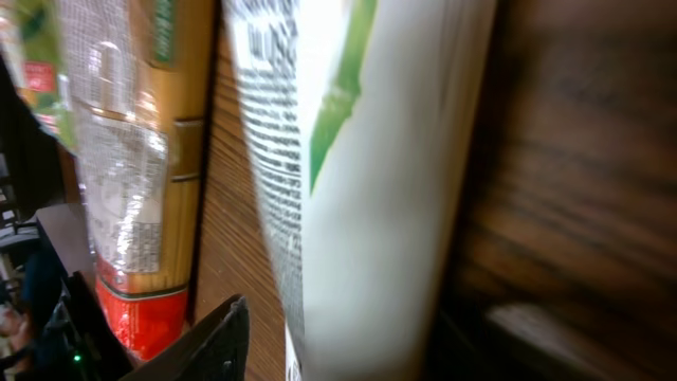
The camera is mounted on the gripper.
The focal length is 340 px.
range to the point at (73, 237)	18 in
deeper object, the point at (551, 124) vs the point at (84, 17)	the point at (84, 17)
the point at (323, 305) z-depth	3 in
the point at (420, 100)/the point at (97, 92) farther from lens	the point at (97, 92)
